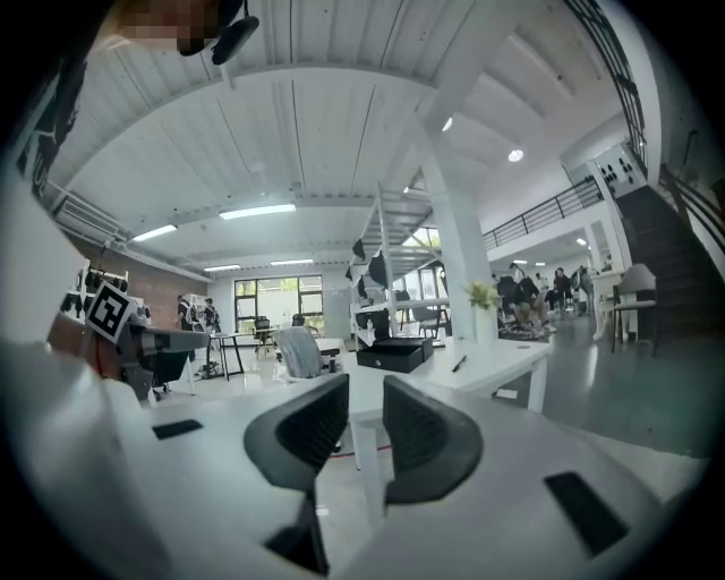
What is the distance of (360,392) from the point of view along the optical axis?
1.413 feet

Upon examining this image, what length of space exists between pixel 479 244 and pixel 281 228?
366.8cm

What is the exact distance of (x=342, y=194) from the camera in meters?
2.615

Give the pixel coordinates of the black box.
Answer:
[391,355]

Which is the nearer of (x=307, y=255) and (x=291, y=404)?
(x=291, y=404)

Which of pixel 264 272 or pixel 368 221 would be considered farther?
pixel 264 272

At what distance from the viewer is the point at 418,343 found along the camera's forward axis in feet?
2.172

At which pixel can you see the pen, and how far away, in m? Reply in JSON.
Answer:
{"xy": [459, 364], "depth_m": 0.514}

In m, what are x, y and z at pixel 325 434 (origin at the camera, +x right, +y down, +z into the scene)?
(-0.022, 0.078, 0.076)

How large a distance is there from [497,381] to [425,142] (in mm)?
1810

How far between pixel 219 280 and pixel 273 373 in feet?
12.634

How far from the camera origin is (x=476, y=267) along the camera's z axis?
102.6 cm

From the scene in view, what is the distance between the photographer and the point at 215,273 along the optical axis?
443.8 centimetres

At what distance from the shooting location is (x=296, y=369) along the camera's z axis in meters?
1.146

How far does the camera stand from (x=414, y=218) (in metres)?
1.643

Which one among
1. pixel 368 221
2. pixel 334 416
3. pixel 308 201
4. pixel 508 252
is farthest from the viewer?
pixel 508 252

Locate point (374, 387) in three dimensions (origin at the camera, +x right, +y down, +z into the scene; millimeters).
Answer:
(26, 277, 451)

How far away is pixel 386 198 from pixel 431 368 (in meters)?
1.290

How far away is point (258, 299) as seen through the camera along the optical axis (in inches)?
174.78
